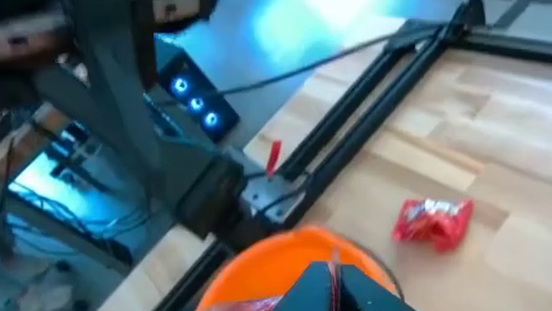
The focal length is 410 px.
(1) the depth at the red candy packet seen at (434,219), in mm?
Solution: roughly 393 millimetres
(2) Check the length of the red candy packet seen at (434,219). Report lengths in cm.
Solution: roughly 6.9 centimetres
